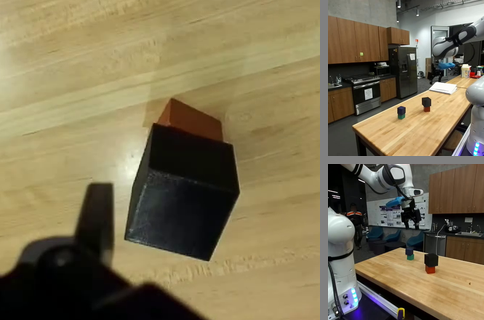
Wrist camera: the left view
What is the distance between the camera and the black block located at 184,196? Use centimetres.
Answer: The camera is separated from the black block located at 184,196 by 37.3 cm.
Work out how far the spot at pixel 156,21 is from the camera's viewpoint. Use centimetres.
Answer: The estimated depth of the spot at pixel 156,21 from the camera is 42.9 cm.
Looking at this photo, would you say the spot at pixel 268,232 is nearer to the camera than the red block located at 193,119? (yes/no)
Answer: No
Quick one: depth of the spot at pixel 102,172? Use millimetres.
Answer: The camera is separated from the spot at pixel 102,172 by 506 mm.
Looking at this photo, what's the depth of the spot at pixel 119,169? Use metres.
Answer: The distance between the lens and the spot at pixel 119,169 is 0.502 m.
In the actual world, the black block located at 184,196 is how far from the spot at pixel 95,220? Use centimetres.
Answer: Going straight from the black block located at 184,196 to the spot at pixel 95,220 covers 24.0 cm.
